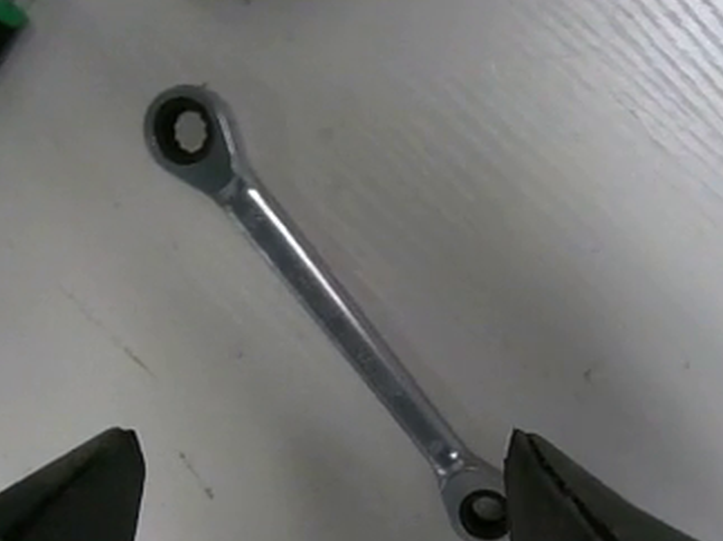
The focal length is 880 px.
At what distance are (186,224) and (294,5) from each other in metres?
0.060

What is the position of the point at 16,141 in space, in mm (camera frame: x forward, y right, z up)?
(235, -91, 34)

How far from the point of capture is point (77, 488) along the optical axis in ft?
0.375

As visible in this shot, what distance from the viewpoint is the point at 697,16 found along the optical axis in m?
0.190

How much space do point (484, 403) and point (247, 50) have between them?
0.103 m

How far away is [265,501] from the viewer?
0.234m

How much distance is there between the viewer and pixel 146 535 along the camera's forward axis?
245 mm

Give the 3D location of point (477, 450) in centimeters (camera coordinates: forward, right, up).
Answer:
(21.7, 2.9, -4.5)

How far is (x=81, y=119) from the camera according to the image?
0.751 ft

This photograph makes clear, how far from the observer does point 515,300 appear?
0.685 ft

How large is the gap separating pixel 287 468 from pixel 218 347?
37 mm

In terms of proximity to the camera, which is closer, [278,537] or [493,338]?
[493,338]

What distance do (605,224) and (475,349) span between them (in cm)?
4.2

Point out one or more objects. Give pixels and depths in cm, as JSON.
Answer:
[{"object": "short wrench", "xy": [323, 307], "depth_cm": 22.0}]

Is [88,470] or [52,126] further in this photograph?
[52,126]

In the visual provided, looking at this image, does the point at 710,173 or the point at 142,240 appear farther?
the point at 142,240

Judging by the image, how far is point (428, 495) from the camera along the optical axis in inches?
8.73

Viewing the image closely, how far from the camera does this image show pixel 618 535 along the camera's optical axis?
9.6 cm
